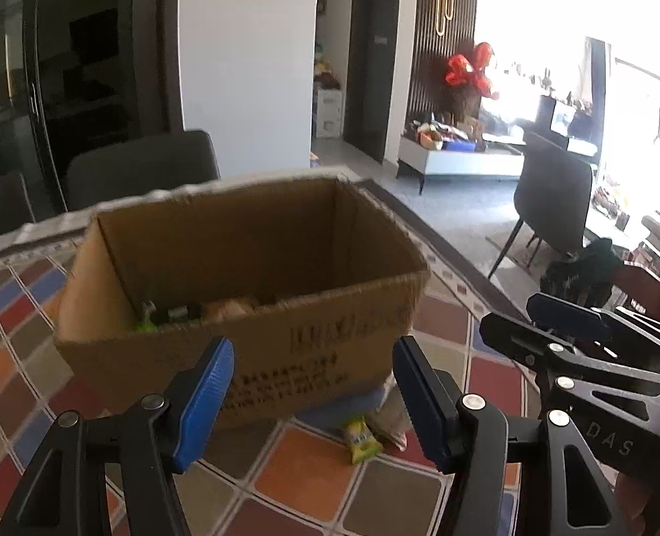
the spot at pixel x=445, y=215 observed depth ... 216.2 centimeters
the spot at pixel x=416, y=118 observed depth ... 236.3 centimeters
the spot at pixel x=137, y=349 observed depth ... 13.4 centimeters
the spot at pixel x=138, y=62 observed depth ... 100.2 centimeters
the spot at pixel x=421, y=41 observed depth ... 192.8 centimeters
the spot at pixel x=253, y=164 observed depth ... 138.8 centimeters
